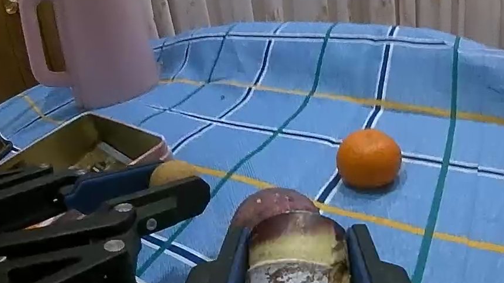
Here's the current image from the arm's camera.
Operator: If you read the photo like a line of English text, does the orange at x=366, y=157 come before or after the middle?
Robot: after
Operator: If we cropped this photo down to only its right half, would the orange at x=366, y=157 still be in it?
Robot: yes
